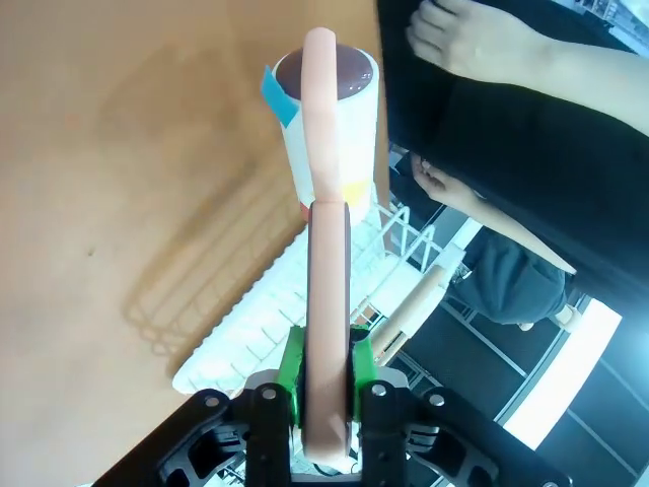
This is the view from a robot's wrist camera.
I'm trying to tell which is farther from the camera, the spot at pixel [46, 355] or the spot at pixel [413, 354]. spot at pixel [413, 354]
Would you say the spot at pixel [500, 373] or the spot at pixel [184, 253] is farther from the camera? spot at pixel [500, 373]
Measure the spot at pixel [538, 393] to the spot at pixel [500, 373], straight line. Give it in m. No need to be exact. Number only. 0.6
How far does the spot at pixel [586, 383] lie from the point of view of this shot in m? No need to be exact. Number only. 3.8
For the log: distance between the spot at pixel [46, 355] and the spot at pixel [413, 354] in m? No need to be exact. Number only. 4.9
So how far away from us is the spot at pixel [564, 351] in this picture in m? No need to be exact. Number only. 4.0
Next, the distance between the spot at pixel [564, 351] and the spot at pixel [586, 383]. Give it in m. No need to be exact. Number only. 0.6
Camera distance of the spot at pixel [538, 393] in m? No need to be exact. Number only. 4.0
